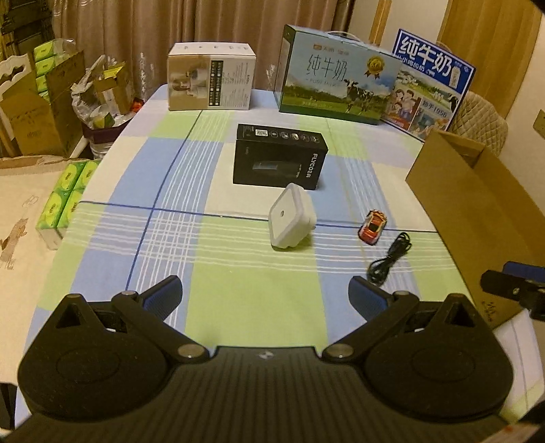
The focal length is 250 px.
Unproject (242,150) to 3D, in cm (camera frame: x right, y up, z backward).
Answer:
(-3.3, 9.2, -33.6)

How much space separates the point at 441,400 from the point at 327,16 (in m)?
1.519

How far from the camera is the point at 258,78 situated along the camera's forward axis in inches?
53.20

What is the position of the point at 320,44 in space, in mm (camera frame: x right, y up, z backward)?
(112, 362, -433)

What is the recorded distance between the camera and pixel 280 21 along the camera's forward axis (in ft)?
3.572

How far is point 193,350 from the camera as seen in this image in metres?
0.061

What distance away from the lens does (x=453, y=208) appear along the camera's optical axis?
1.108ft

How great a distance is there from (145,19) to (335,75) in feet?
3.895

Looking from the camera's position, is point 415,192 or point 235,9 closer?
point 415,192

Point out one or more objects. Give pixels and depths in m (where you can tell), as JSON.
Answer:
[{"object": "white carton", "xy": [212, 77], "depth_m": 0.464}, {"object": "coiled black cable", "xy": [390, 260]}, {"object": "black box", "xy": [278, 157], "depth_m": 0.347}, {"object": "red toy car", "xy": [373, 227], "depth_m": 0.339}, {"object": "open cardboard box", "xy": [477, 211], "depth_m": 0.285}, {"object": "white square plug adapter", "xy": [292, 217], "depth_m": 0.291}]

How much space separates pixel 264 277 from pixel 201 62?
42.5 cm

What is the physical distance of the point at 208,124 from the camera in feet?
1.591

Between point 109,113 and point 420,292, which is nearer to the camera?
point 420,292

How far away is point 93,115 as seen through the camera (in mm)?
779

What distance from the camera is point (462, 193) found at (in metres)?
0.314

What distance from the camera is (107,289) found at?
241mm

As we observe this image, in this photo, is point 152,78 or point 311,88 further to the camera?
point 152,78

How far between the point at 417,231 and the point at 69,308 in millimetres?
447
